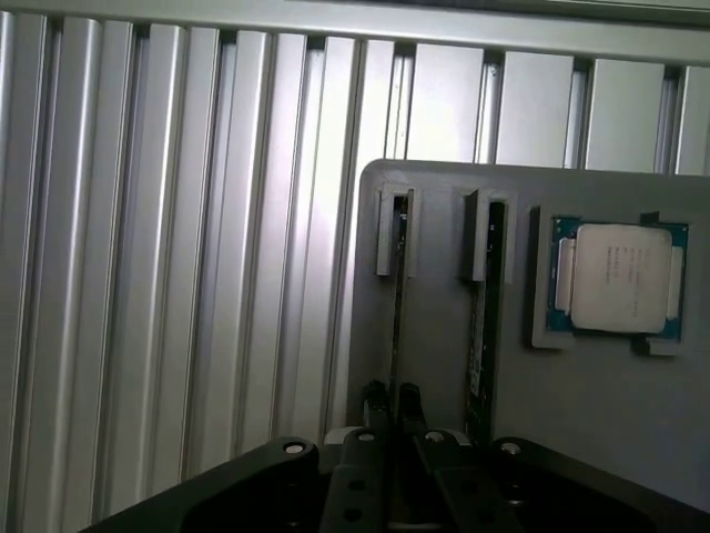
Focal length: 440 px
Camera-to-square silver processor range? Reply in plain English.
From the lens, the square silver processor is about 167mm away.
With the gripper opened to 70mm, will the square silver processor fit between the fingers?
Yes.
